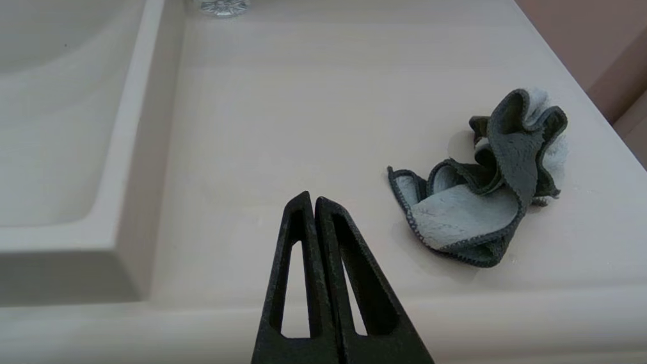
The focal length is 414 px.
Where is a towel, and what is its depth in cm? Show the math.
Location: (484, 186)
Endpoints: (414, 233), (562, 142)
Size in pixels = √((562 − 414)² + (233 − 142)²) = 174 px
Real size ≈ 12.4 cm
Distance = focal length × real size ÷ size in pixels = 414 × 12.4 ÷ 174 = 29.5 cm
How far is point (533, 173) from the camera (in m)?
0.255
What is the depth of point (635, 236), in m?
0.292
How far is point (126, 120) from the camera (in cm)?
25.3
